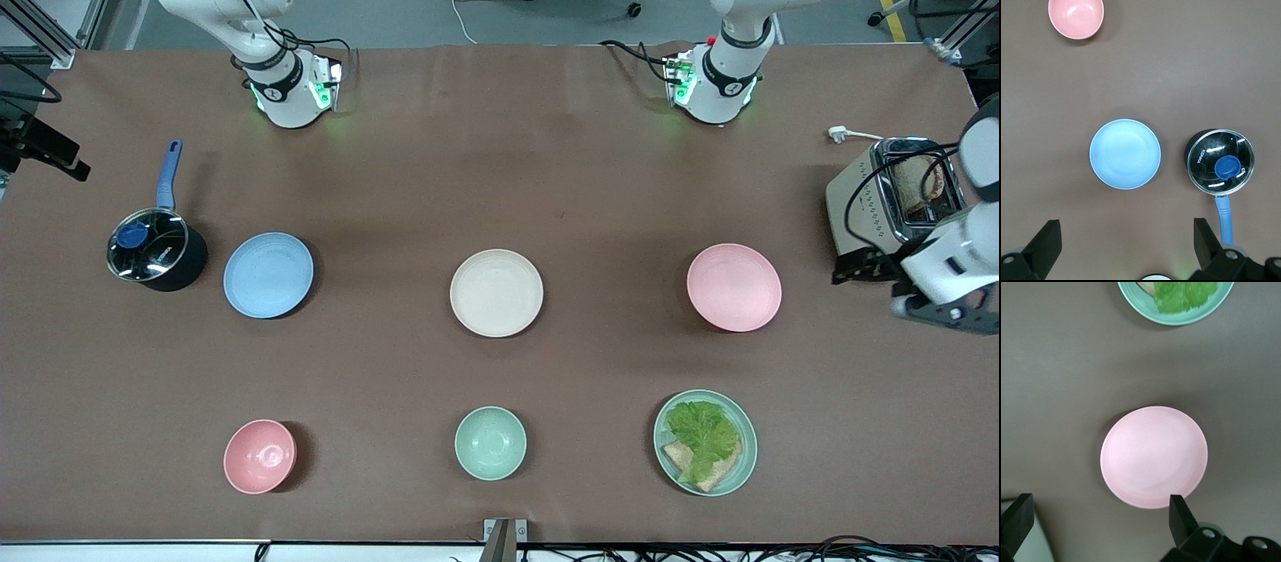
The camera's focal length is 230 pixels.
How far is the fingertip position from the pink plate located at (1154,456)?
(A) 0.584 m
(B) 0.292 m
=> B
